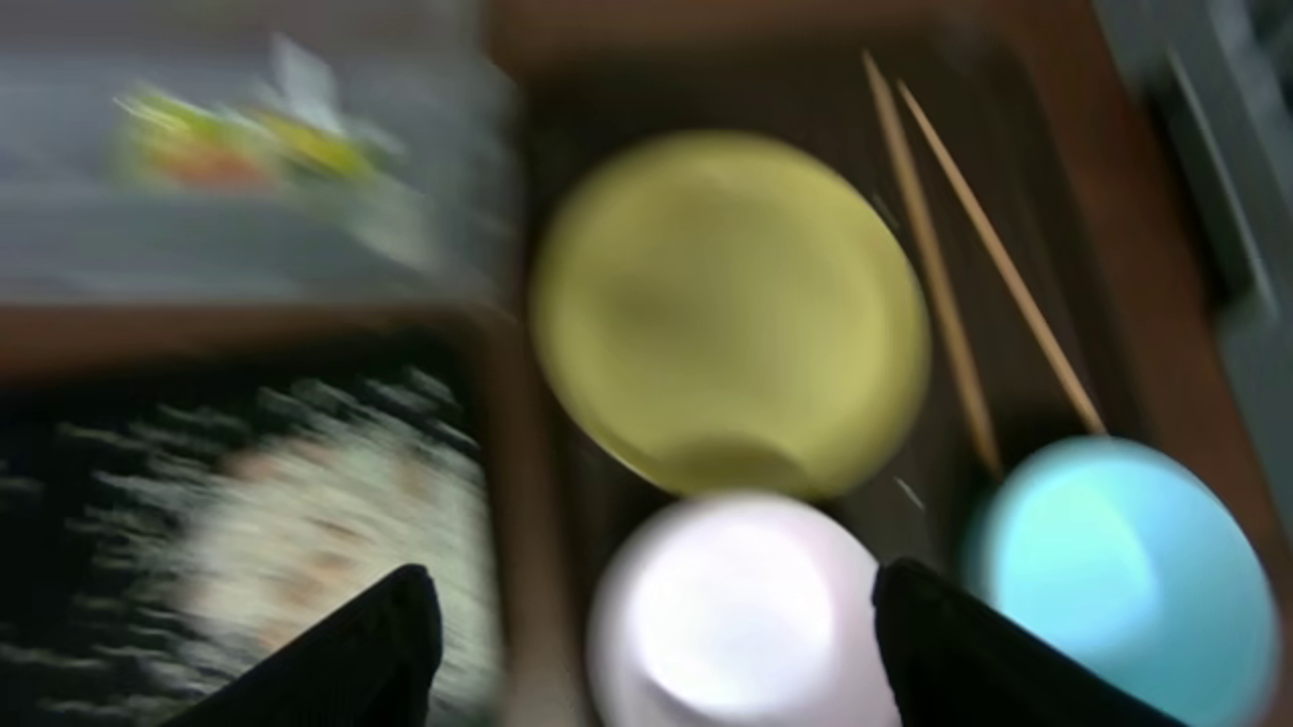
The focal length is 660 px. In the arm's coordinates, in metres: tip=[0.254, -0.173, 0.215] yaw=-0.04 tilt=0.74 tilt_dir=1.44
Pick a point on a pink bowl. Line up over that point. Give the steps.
Pink bowl: at (738, 618)
Spot straight below the gripper: (610, 567)
Error right in the image ≈ 0.057 m
Error up in the image ≈ -0.022 m
Image right, in the arm's axes = (cos(yaw), sin(yaw)) = (cos(-0.04), sin(-0.04)) = (0.999, -0.040)
Image up, in the arm's axes = (-sin(yaw), cos(yaw)) = (0.040, 0.999)
Move = error right × image right + error up × image up = 0.057 × (0.999, -0.040) + (-0.022) × (0.040, 0.999) = (0.056, -0.024) m
Target = tip + move = (0.254, -0.173) + (0.056, -0.024) = (0.310, -0.197) m
Distance to move = √(0.056² + (-0.024)²) = 0.061 m
Lined up already (within 0.02 m)? 0.061 ≥ 0.02, so no
